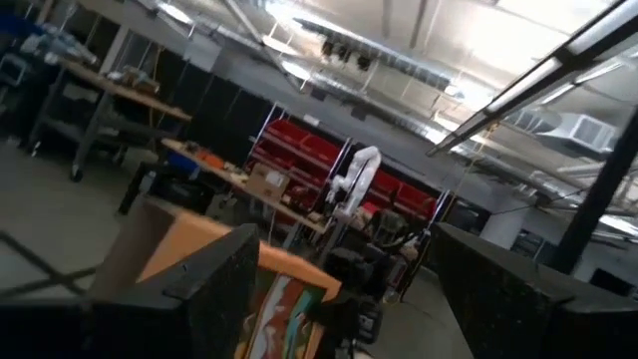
Relative to the camera, the spot at (x=18, y=285) sits at a depth of 1.7m.
A string stretched from the spot at (x=117, y=135) to the spot at (x=18, y=285) would measure 2.6m.
Measured from the camera, the spot at (x=179, y=161) is 3.6m away.
Looking at the spot at (x=220, y=342) and the spot at (x=24, y=89), the one further back is the spot at (x=24, y=89).
In the real scene, the spot at (x=40, y=250) and the spot at (x=24, y=89) are separated by 2.2m, point to point.
